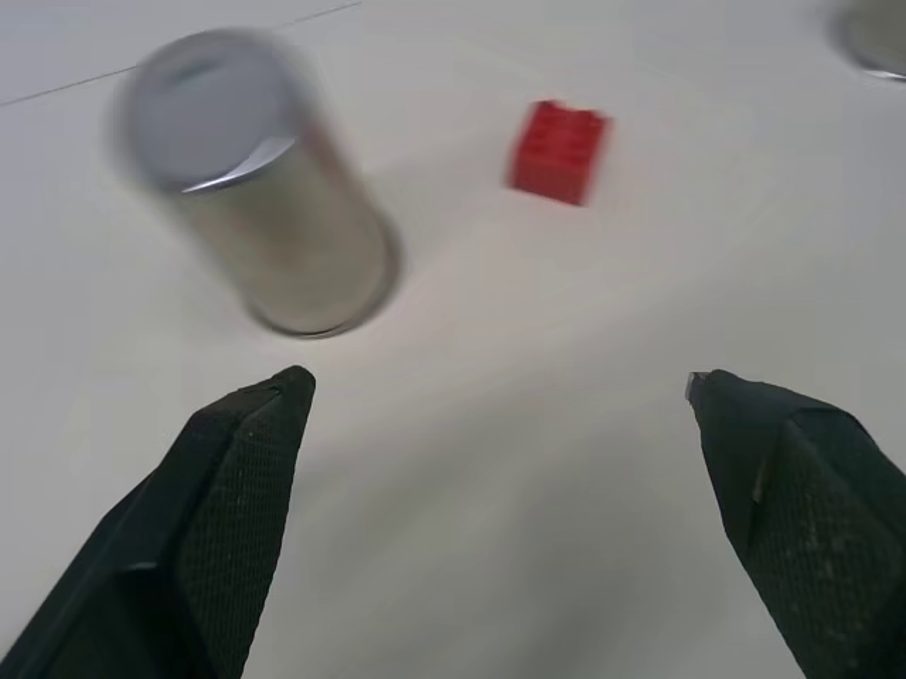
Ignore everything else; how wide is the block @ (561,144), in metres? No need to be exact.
I'd put it at 0.03 metres.

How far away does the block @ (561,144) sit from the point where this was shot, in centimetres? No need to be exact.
About 21 centimetres.

